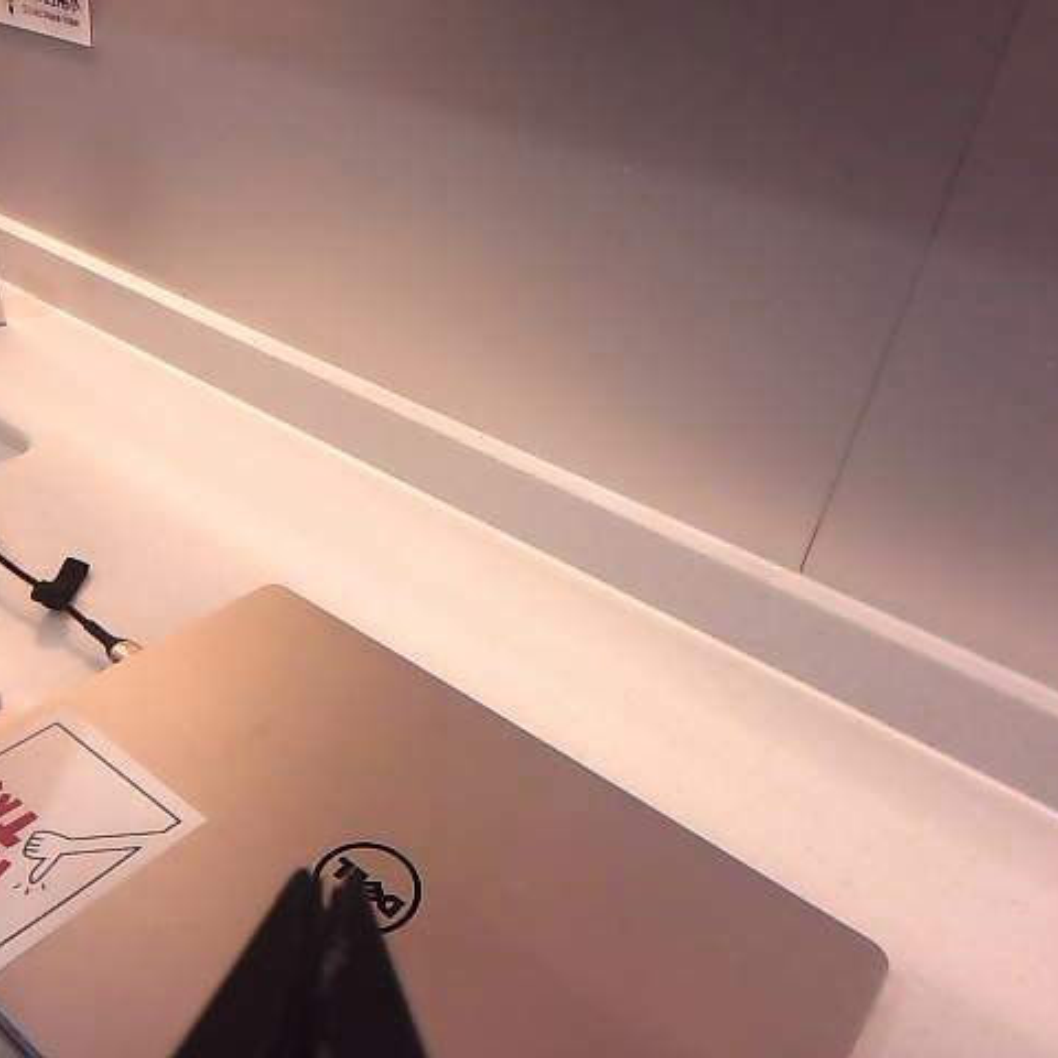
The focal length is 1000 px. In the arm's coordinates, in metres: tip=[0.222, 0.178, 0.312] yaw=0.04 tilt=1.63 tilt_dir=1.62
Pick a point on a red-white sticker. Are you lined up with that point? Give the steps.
Red-white sticker: at (12, 838)
Where the gripper would land, going straight down: below the picture
Gap right in the picture: about -0.110 m
Gap up in the picture: about 0.197 m
Picture right, in the arm's axes = (cos(yaw), sin(yaw)) = (cos(0.04), sin(0.04)) = (0.999, 0.040)
Picture up, in the arm's axes = (-sin(yaw), cos(yaw)) = (-0.040, 0.999)
Move = gap right * picture right + gap up * picture up = -0.110 * (0.999, 0.040) + 0.197 * (-0.040, 0.999) = (-0.118, 0.192) m
Goal = tip + move = (0.222, 0.178) + (-0.118, 0.192) = (0.104, 0.370) m
Distance to move = sqrt((-0.118)^2 + 0.192^2) = 0.225 m
Lined up (within 0.02 m)? 0.225 >= 0.02, so no
